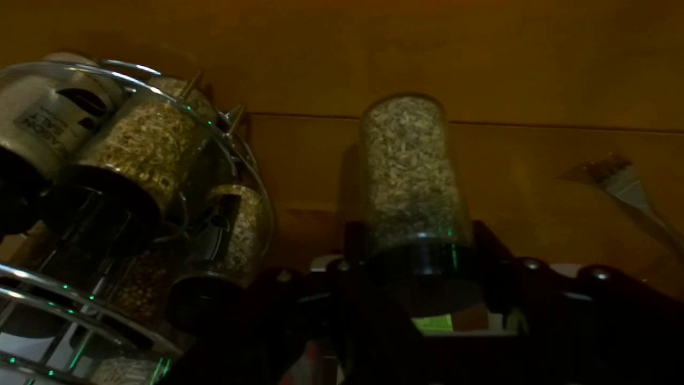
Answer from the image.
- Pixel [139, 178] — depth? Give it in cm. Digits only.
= 15.9
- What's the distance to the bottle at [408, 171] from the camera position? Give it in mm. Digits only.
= 156
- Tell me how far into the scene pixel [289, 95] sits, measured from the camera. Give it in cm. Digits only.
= 23.1
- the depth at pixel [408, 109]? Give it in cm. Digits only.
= 17.7
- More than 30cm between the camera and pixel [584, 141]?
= no
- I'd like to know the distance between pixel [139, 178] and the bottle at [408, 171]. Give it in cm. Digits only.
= 10.9
